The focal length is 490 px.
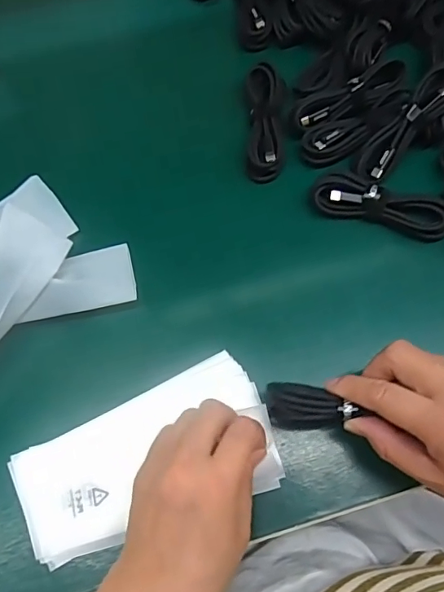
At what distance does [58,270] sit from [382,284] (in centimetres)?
25.0

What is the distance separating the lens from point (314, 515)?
32.8 centimetres

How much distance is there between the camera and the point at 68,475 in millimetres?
339

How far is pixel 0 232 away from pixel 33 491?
18.0 centimetres

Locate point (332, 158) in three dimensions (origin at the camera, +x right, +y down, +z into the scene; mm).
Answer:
(93, -115, 414)

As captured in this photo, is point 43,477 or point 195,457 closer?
point 195,457

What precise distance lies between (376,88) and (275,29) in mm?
111

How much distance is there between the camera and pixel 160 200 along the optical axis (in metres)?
0.465

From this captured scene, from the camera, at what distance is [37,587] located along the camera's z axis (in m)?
0.320

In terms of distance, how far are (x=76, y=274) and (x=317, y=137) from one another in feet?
0.738

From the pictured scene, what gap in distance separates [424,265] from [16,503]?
0.348m

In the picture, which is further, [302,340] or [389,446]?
[302,340]

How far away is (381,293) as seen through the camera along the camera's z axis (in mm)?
389

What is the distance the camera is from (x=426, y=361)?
286 mm

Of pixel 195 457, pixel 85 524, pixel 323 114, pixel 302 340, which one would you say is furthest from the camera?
pixel 323 114

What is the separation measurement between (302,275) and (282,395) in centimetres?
11.0

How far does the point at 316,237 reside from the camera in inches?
15.80

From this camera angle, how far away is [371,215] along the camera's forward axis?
391 mm

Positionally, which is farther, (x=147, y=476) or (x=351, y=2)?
(x=351, y=2)

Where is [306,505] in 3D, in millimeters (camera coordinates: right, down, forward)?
(57, 140, 330)

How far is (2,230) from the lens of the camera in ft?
1.142

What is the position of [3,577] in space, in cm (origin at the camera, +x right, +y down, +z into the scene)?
(-14.3, 18.5, 32.3)

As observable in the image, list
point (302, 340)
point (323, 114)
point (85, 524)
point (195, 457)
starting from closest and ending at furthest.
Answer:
1. point (195, 457)
2. point (85, 524)
3. point (302, 340)
4. point (323, 114)
